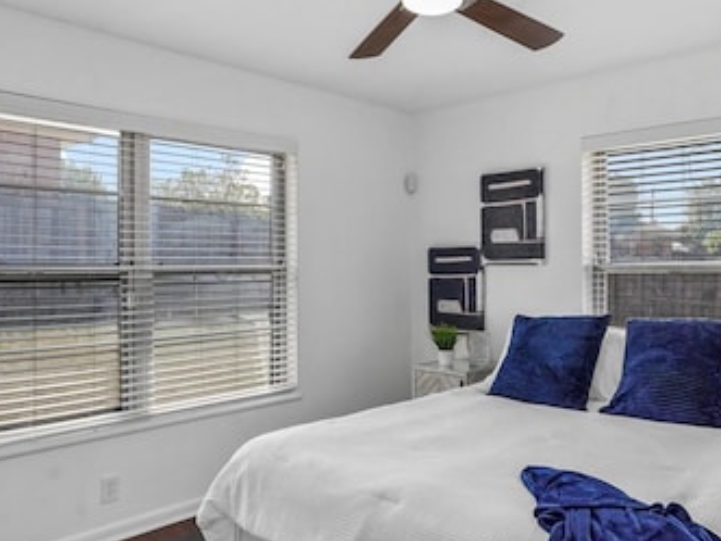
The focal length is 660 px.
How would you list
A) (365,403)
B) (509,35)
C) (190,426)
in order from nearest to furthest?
1. (509,35)
2. (190,426)
3. (365,403)

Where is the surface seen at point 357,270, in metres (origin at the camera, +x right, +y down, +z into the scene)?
(0.00, 0.00, 4.49)

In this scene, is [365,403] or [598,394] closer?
[598,394]

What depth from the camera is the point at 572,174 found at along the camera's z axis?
3.87 m

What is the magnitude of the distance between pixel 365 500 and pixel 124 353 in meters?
1.96

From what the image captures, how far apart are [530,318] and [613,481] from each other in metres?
1.48

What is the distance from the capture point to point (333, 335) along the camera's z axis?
4356mm

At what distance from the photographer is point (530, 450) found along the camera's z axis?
2.35 meters

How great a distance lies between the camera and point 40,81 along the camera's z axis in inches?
125

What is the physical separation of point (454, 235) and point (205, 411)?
199 cm

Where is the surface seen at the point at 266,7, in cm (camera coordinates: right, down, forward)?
(-40, -116, 296)

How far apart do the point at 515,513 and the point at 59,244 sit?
8.26 ft

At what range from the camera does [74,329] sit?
3359mm

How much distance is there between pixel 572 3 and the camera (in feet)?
9.03

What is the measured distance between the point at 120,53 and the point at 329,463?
2.37m

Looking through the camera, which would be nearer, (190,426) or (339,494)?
(339,494)

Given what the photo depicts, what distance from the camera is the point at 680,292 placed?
11.3 ft

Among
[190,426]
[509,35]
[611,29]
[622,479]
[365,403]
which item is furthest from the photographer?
[365,403]

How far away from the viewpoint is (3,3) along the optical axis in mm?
3026

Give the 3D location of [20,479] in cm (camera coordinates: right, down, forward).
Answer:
(-150, 93, 313)

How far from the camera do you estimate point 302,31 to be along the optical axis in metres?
3.23

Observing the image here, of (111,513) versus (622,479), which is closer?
(622,479)

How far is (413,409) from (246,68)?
2187mm
